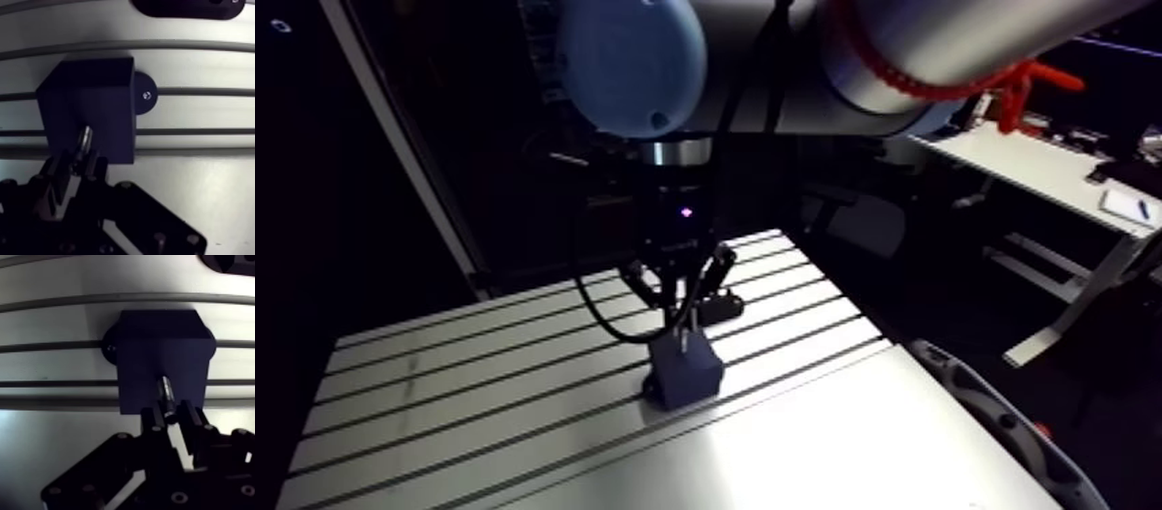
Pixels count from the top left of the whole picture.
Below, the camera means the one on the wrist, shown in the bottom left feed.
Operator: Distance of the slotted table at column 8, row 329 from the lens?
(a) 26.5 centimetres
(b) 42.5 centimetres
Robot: a
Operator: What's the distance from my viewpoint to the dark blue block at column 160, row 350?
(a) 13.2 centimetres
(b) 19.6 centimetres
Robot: b
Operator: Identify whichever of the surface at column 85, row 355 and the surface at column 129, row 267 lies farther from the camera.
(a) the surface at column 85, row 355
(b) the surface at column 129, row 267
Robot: a
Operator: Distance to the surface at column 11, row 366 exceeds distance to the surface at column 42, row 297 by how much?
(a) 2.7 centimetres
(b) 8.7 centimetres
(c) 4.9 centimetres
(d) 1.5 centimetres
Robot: c
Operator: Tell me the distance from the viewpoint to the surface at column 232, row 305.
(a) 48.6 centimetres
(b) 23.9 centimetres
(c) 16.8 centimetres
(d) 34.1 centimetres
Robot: b
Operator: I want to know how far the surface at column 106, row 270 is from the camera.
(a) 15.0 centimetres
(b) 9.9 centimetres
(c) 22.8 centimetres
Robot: c
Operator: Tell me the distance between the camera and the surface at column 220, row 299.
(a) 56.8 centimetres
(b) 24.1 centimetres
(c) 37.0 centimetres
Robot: b
